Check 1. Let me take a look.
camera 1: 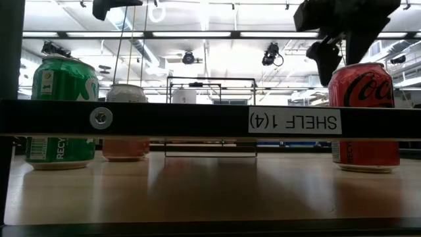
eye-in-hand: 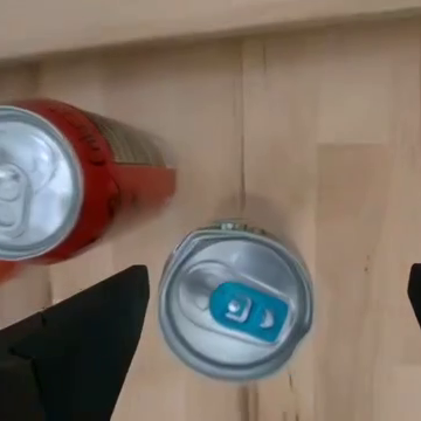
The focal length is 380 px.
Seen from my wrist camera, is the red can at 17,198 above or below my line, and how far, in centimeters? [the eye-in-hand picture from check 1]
1.5 up

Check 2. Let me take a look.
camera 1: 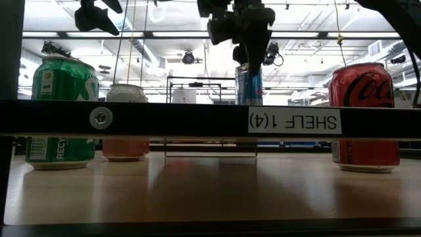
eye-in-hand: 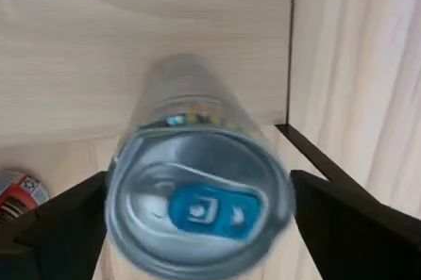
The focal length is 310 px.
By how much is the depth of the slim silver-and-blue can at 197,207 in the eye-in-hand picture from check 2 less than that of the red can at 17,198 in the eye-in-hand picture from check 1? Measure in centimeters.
3.9

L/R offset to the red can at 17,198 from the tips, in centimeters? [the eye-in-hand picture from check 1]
9.0 to the left

